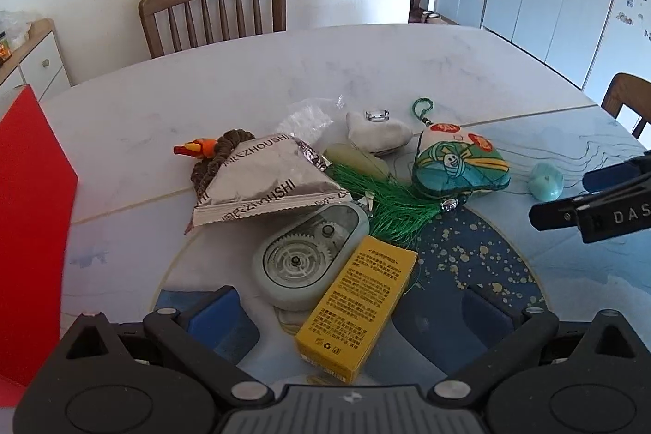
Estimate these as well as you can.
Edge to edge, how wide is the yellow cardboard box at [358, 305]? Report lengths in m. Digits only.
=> 0.032
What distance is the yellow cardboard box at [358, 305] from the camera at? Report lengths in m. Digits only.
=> 0.158
